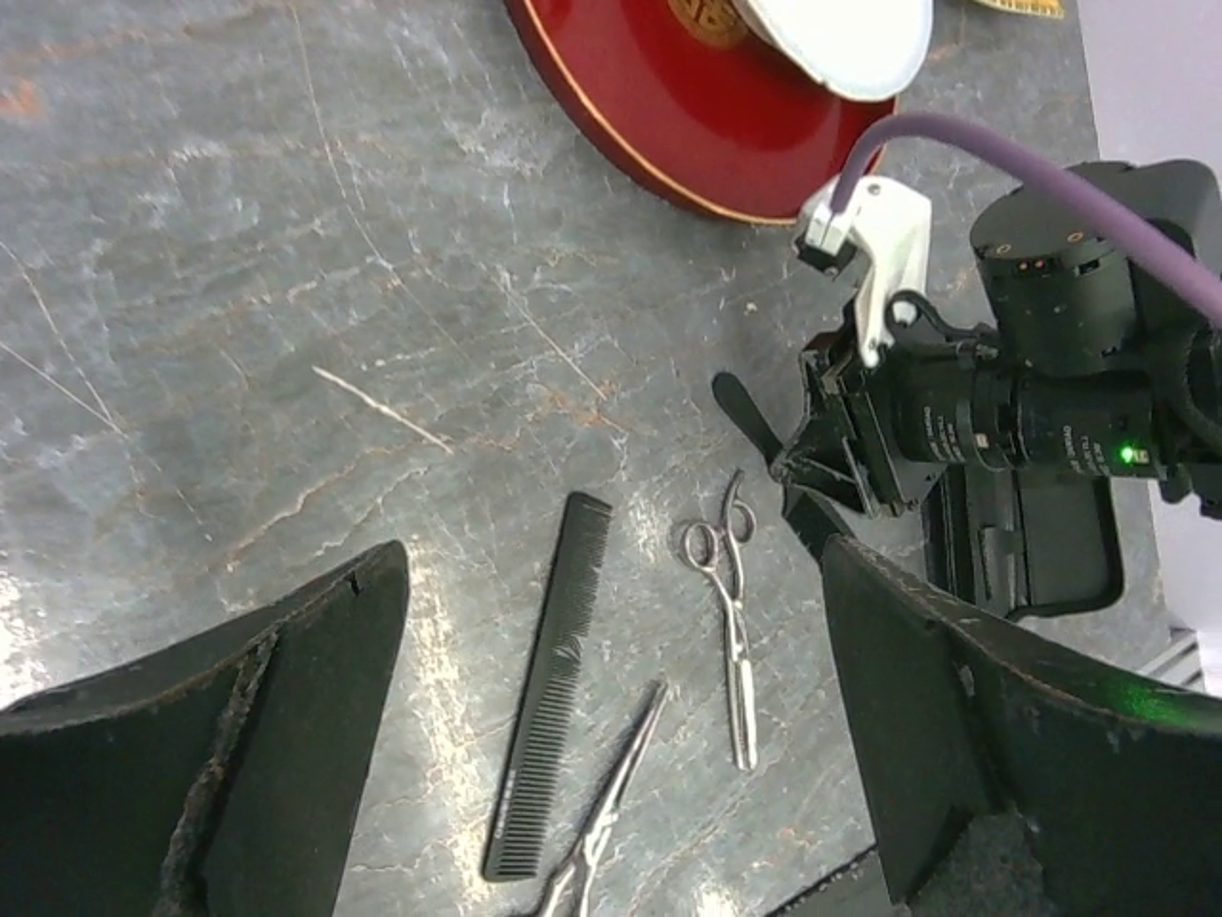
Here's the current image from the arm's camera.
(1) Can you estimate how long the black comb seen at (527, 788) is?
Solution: Best guess, 183 millimetres.
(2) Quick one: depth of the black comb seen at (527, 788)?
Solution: 352 millimetres.
